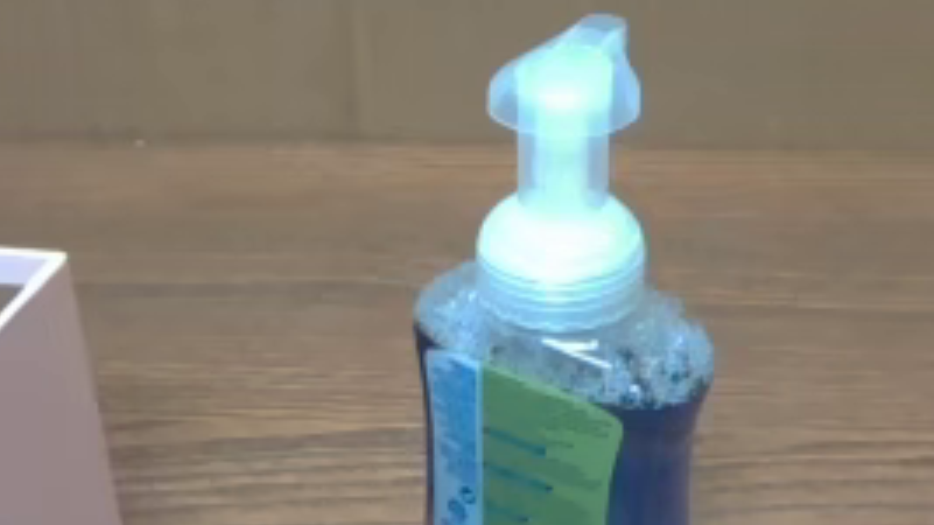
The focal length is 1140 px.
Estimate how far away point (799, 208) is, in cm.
56.6
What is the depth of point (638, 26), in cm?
60.6
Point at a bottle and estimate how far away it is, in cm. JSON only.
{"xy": [564, 355], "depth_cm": 27.6}
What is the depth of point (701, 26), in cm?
60.5
